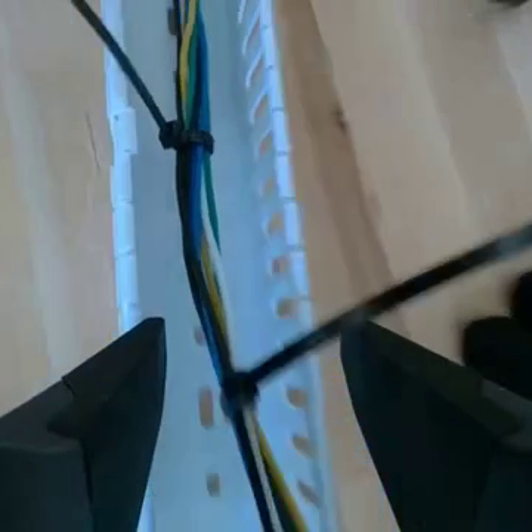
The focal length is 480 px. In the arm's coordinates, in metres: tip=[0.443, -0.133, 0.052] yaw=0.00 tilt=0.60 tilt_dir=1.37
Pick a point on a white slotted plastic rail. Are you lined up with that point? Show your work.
White slotted plastic rail: pixel (201, 494)
Where the gripper would land, going straight down: (217, 358)
Gap right in the picture ≈ -0.005 m
Gap up in the picture ≈ -0.045 m
Picture right, in the arm's axes = (cos(yaw), sin(yaw)) = (cos(0.00), sin(0.00)) = (1.000, 0.000)
Picture up, in the arm's axes = (-sin(yaw), cos(yaw)) = (0.000, 1.000)
Move = gap right × picture right + gap up × picture up = -0.005 × (1.000, 0.000) + (-0.045) × (0.000, 1.000) = (-0.005, -0.045) m
Target = tip + move = (0.443, -0.133) + (-0.005, -0.045) = (0.438, -0.178) m
Length of the move = √((-0.005)² + (-0.045)²) = 0.045 m
Lined up (within 0.02 m)? 0.045 ≥ 0.02, so no
